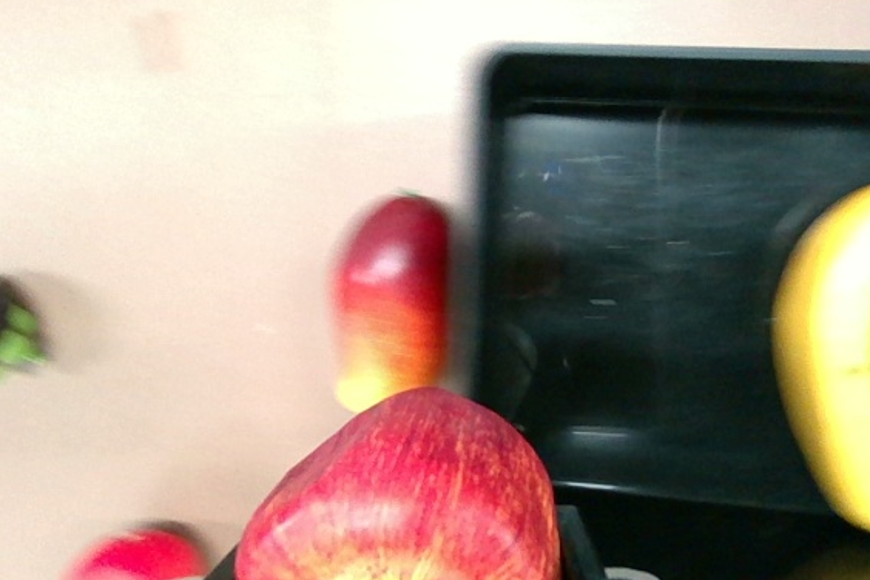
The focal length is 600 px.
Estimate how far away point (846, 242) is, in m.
0.274
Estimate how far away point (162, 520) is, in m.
0.411
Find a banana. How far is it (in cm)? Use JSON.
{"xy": [850, 261], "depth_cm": 27.4}
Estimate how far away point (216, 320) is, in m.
0.365
